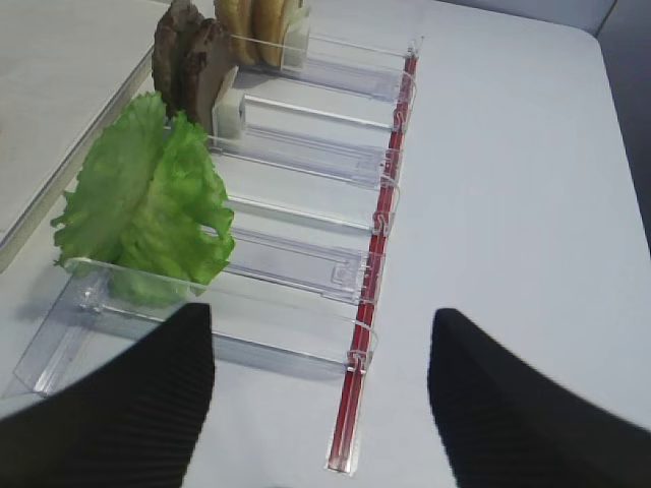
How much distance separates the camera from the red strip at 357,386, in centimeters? 29.3 centimeters
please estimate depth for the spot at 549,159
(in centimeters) 43.1 centimeters
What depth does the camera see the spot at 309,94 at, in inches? 17.9 inches
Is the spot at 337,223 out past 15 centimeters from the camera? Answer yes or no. yes
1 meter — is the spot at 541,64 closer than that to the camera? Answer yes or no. yes
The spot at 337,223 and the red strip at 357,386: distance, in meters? 0.122 meters
